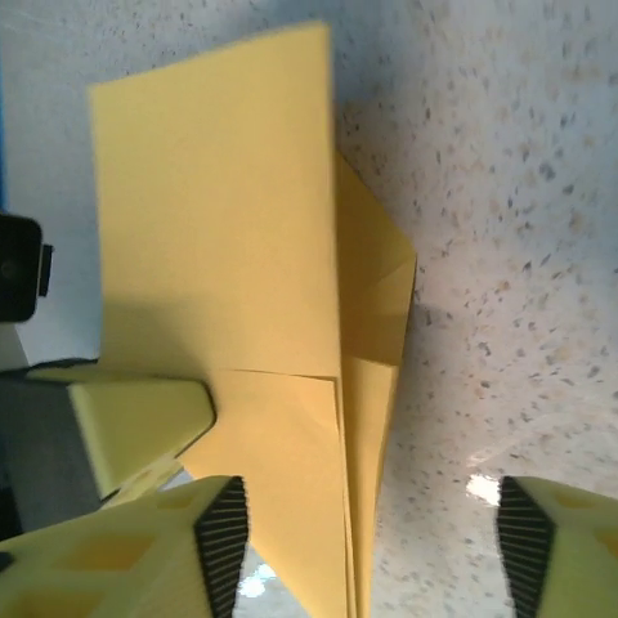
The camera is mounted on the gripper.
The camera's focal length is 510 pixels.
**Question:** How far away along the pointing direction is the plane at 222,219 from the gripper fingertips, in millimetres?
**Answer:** about 84 mm

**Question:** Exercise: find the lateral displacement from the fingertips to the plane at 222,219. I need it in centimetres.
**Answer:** 4.6 cm left

